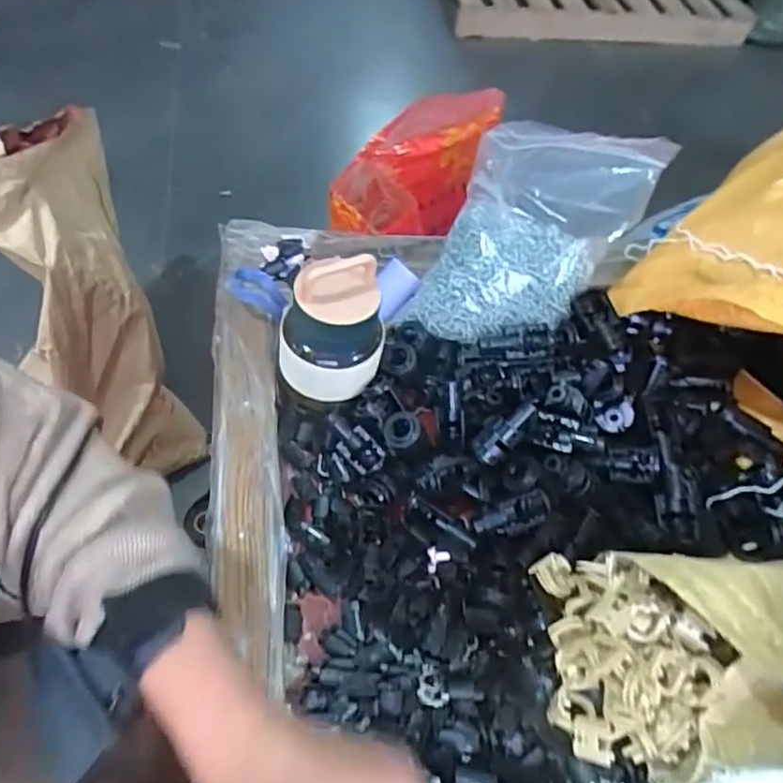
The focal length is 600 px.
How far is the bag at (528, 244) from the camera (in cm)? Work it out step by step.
Endpoints: (562, 129), (468, 342)
Actual span ~ 18.0 cm
Apparent span = sqrt((562 - 468)**2 + (342 - 129)**2) = 233 px
Distance from the camera = focal length * actual span / apparent span = 600 * 18.0 / 233 = 46.4 cm
